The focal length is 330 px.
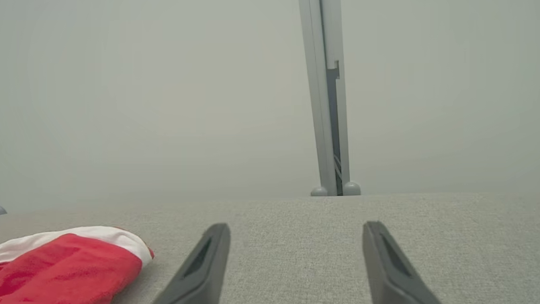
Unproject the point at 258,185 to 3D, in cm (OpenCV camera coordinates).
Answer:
(-2.8, 8.2, 79.8)

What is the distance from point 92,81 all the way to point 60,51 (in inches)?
3.44

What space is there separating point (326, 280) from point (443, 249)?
117 mm

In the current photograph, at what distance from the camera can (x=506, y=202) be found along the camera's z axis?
363 mm

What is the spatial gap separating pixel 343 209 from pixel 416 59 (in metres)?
0.379

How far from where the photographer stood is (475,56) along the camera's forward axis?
0.605 meters

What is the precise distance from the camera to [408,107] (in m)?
0.665

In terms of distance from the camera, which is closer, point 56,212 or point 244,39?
point 56,212

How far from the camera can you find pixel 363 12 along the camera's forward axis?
629 mm

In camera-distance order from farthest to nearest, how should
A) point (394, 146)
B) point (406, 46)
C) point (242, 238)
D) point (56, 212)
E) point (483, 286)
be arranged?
point (394, 146) → point (406, 46) → point (56, 212) → point (242, 238) → point (483, 286)

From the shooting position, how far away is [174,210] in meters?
0.480

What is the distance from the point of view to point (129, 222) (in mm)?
461

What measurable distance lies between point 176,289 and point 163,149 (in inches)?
30.64

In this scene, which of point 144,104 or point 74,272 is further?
point 144,104

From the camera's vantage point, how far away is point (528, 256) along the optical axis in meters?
0.266

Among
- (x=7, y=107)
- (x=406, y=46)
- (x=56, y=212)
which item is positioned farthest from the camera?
(x=7, y=107)

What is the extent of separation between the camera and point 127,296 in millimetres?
299

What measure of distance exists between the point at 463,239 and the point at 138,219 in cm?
40.8

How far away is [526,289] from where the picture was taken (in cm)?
23.0

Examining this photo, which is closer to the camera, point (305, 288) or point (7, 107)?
point (305, 288)

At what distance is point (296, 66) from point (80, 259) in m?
0.529

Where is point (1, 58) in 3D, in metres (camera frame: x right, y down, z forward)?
(-0.617, -0.213, 0.821)

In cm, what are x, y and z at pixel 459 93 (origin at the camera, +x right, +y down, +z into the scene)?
(36.1, -11.2, 63.2)
